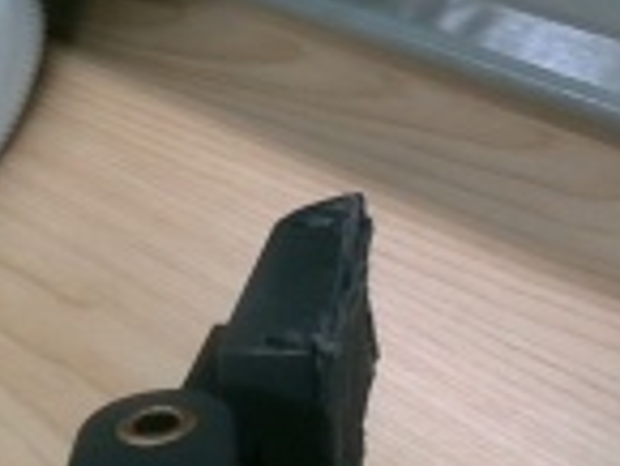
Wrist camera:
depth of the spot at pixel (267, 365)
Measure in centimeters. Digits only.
7.4

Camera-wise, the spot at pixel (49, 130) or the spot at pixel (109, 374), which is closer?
spot at pixel (109, 374)

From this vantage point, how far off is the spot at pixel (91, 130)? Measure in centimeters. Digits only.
29.2

